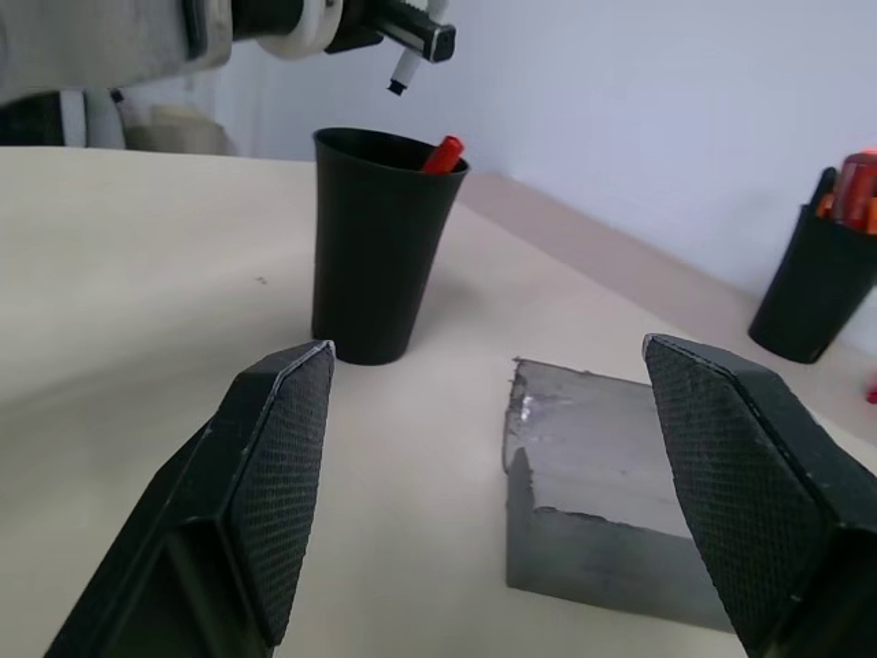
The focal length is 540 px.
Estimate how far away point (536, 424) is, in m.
0.273
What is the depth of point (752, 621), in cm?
6.7
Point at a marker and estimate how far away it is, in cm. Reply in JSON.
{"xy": [446, 156], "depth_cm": 25.8}
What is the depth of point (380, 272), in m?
0.275
